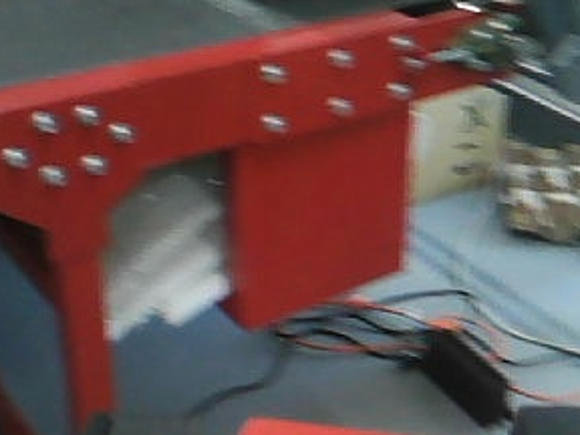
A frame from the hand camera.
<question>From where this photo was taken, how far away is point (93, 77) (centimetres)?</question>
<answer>The distance between the lens and point (93, 77) is 86.5 centimetres.</answer>
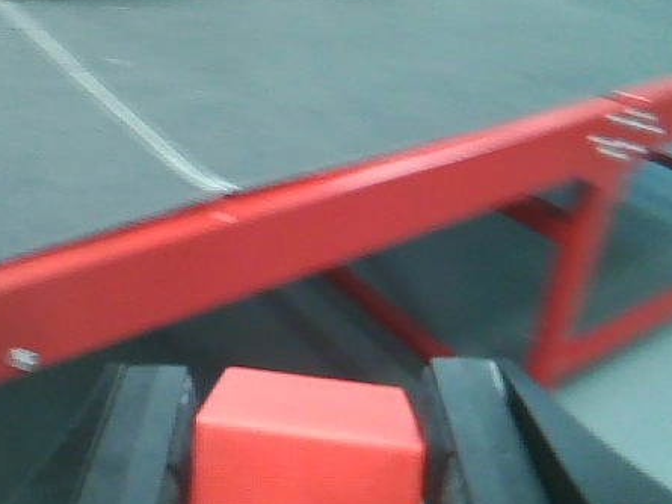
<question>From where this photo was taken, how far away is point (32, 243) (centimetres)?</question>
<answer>The distance between the lens and point (32, 243) is 64.2 centimetres.</answer>
